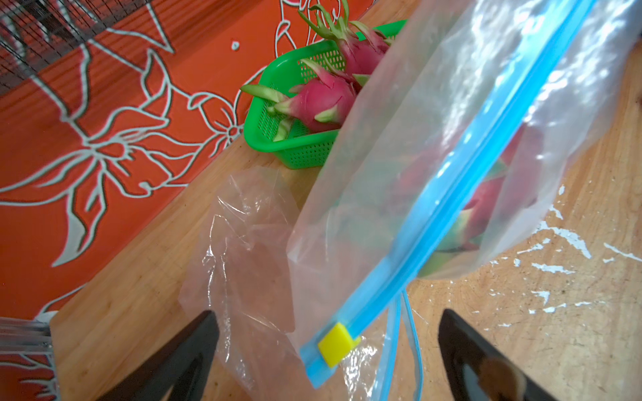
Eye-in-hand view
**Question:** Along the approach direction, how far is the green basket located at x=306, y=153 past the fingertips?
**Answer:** 11.9in

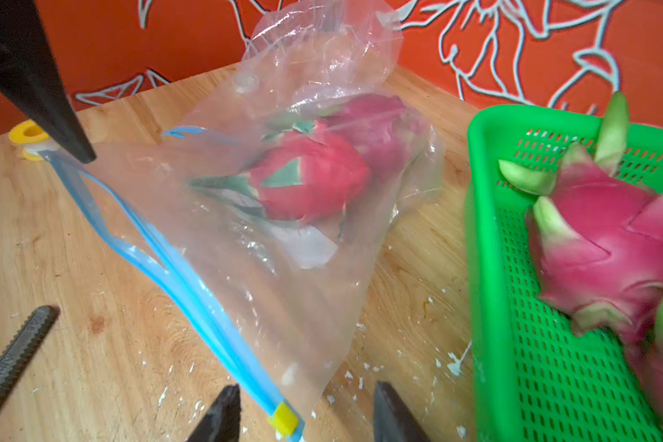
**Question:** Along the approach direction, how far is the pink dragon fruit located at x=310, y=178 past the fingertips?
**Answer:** 8.0in

